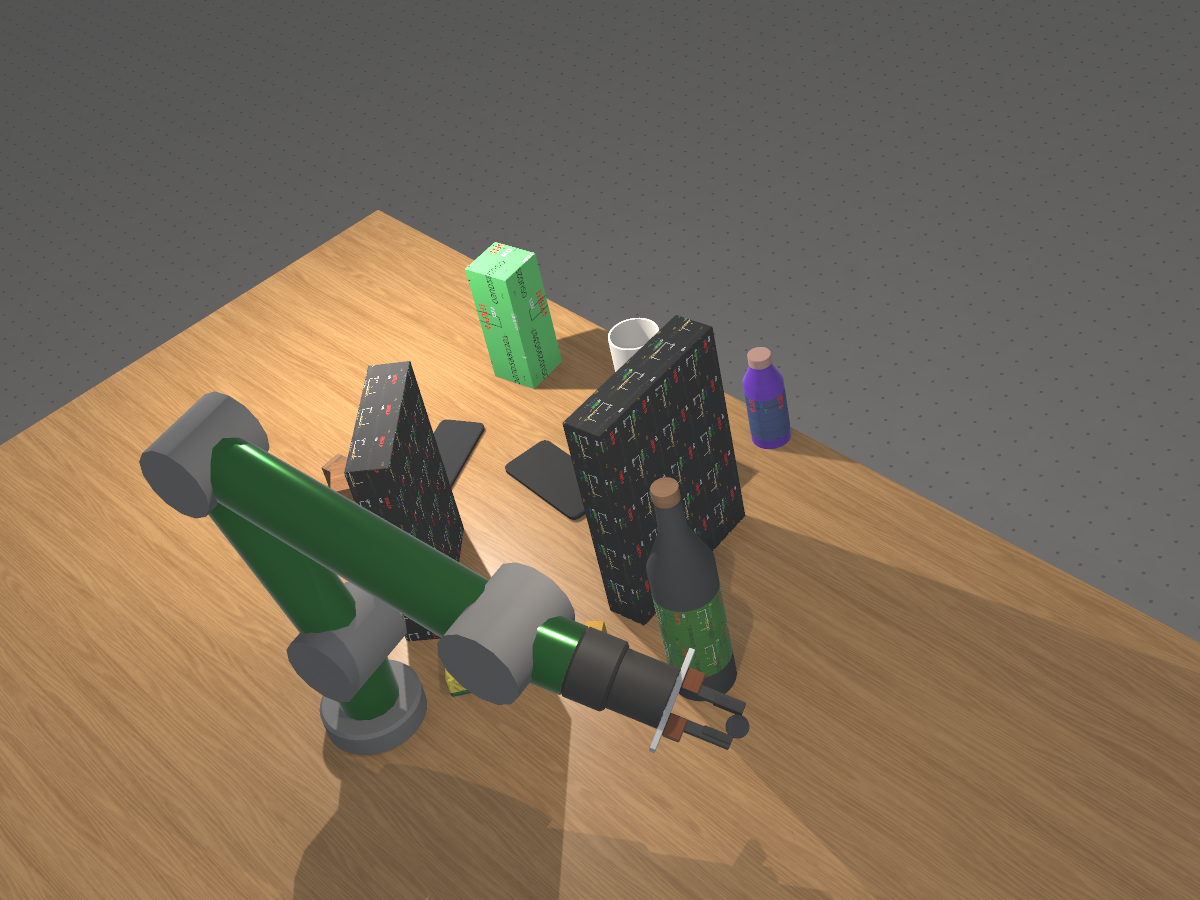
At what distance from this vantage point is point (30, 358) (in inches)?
153.22

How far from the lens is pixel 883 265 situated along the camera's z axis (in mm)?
3584

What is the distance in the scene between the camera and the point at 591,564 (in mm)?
2202

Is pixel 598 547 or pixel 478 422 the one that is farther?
pixel 478 422

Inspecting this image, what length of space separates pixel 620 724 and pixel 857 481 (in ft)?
1.53

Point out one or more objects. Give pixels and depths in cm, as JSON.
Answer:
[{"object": "box", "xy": [402, 466], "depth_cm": 202.4}]

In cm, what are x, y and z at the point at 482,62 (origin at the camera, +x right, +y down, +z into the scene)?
(-30.4, -100.4, 454.3)

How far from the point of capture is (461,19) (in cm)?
474.7

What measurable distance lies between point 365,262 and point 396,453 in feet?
2.86

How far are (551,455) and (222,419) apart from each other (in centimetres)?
60.5

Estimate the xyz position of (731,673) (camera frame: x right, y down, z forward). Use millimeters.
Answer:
(150, 255, 2001)

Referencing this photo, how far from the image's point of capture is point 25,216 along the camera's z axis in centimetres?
437.1

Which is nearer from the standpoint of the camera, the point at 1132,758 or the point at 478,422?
the point at 1132,758

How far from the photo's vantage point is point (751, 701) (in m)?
1.99

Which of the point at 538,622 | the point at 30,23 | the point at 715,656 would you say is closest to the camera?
the point at 538,622

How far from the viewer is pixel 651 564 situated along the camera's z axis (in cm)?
189.6

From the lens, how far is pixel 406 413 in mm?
2067

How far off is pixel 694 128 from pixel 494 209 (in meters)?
0.52
